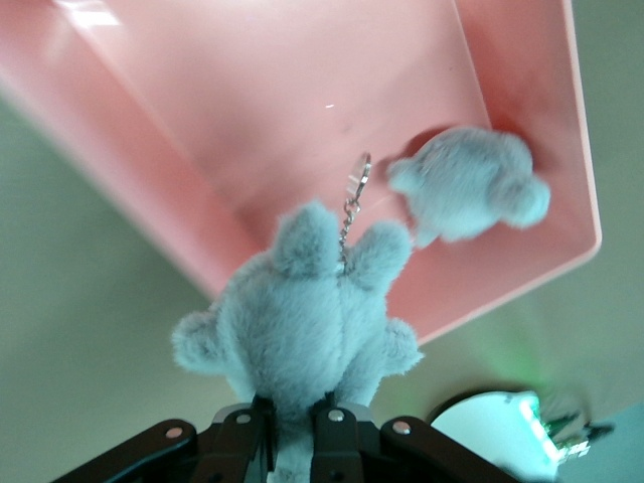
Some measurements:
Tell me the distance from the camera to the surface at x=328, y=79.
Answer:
27.4 cm.
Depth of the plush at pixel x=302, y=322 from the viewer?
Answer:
12.3 cm.
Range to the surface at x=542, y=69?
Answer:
22.2 cm.
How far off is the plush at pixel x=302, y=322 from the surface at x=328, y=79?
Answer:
20.6 cm.
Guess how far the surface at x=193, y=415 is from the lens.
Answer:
44.3 cm.
